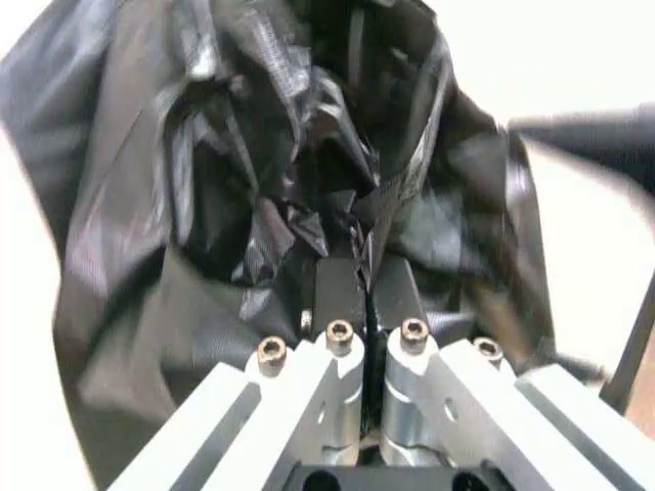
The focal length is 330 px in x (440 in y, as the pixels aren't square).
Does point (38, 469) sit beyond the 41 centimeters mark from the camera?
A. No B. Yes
A. No
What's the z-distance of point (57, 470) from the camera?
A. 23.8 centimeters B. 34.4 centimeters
A. 23.8 centimeters
